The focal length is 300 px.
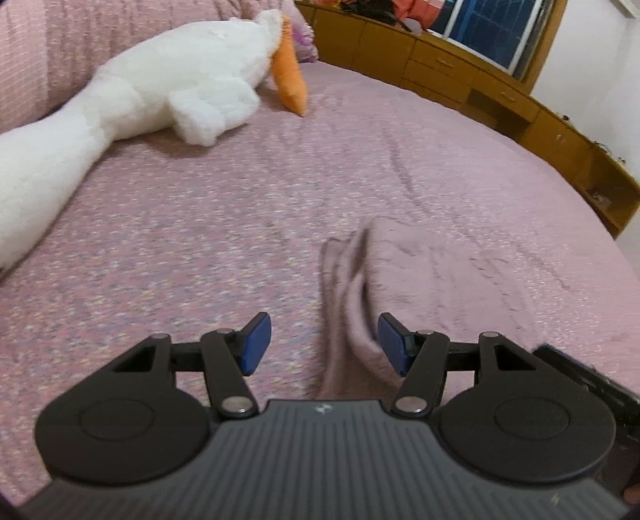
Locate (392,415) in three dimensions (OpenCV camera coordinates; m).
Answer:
(0.015, 0.038, 0.058)

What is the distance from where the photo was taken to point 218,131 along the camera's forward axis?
42.0 centimetres

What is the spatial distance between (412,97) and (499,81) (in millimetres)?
1187

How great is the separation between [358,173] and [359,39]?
1.887 metres

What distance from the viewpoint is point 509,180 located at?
0.739 metres

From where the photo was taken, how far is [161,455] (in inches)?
1.55

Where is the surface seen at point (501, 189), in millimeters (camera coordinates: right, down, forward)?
(456, -146, 654)

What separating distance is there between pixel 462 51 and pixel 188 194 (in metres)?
2.508

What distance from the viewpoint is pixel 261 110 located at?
0.591 m

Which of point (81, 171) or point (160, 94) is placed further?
point (160, 94)

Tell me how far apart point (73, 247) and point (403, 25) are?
2471 millimetres

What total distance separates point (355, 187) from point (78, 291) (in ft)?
1.308

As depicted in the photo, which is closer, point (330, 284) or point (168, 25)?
point (330, 284)

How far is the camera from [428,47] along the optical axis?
169.3 centimetres

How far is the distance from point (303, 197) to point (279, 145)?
155mm

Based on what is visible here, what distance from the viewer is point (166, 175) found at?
355mm

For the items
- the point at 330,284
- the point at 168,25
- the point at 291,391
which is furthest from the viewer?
the point at 168,25

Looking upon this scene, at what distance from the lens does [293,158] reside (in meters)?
0.474

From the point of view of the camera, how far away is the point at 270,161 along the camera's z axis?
1.469 ft

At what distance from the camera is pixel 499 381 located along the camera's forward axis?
61mm

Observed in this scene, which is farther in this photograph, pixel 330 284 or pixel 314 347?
pixel 330 284

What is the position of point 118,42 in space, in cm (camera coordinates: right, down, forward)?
(-38.3, -38.0, 34.7)

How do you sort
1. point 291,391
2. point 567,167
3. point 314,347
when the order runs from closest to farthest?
1. point 291,391
2. point 314,347
3. point 567,167
